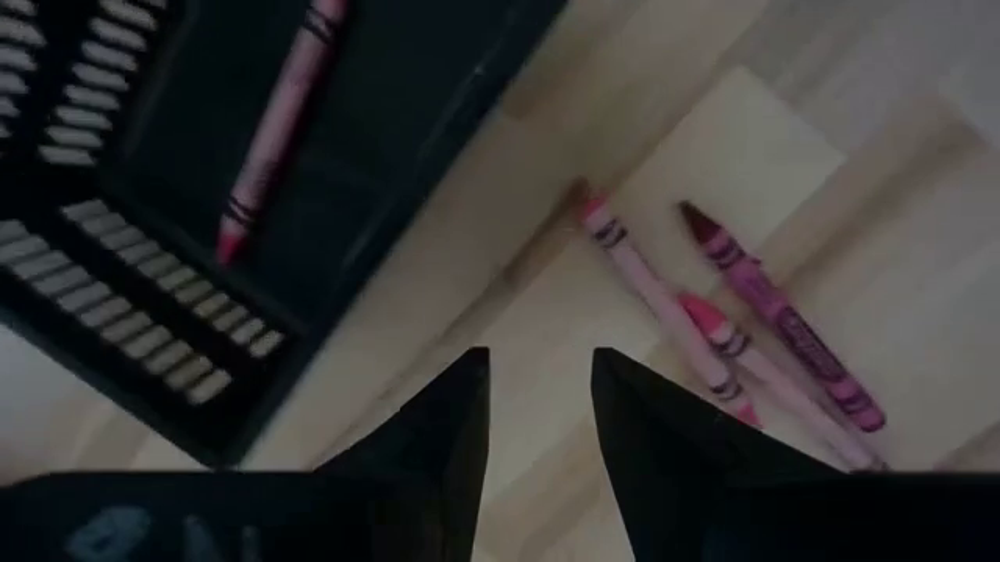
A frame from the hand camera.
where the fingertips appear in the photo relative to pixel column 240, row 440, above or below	above
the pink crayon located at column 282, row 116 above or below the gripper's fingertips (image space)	above
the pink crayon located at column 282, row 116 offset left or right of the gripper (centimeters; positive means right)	-7.4
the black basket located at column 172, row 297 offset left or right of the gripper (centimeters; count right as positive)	-11.0
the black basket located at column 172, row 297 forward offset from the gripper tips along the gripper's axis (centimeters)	4.4
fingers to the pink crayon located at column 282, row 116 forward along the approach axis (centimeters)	5.7
